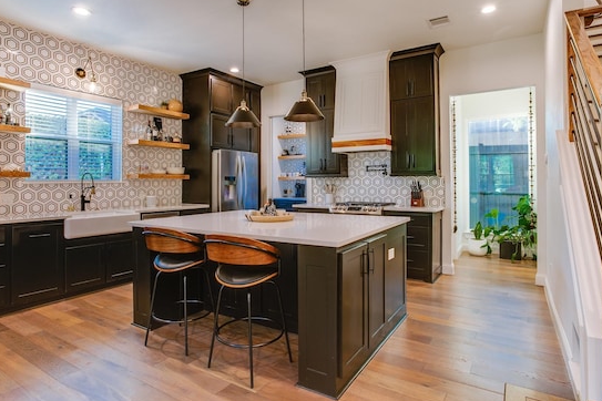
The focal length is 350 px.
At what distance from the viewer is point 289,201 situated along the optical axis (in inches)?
245

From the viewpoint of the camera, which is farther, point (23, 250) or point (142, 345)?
point (23, 250)

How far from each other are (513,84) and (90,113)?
5.49 metres

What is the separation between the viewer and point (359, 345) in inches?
92.9

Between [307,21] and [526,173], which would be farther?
[526,173]

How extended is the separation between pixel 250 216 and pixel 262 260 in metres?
0.85

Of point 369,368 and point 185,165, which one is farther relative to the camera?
point 185,165

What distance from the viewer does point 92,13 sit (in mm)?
3538

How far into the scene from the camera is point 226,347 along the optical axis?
271 cm

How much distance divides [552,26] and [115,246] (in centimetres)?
511

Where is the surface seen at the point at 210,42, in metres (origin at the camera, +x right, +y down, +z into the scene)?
(-1.16, -2.02, 4.41)

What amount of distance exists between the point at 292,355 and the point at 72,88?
412 centimetres

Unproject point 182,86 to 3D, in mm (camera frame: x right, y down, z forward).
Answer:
(-1968, -1881, 5722)

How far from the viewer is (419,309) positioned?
11.6ft

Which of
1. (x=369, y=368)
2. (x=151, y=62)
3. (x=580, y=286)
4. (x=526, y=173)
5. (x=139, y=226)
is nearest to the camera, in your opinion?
(x=580, y=286)

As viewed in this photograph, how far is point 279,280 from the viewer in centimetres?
293

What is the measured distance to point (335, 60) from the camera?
5215mm

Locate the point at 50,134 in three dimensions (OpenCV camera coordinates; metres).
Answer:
(-3.04, -0.80, 4.16)

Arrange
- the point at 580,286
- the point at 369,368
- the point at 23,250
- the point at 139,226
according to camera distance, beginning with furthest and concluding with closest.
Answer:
1. the point at 23,250
2. the point at 139,226
3. the point at 369,368
4. the point at 580,286

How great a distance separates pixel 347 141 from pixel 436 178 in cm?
135

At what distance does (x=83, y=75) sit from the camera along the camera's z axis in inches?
171

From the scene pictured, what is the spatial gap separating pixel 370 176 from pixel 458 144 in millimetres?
1987

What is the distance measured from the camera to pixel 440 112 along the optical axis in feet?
16.2
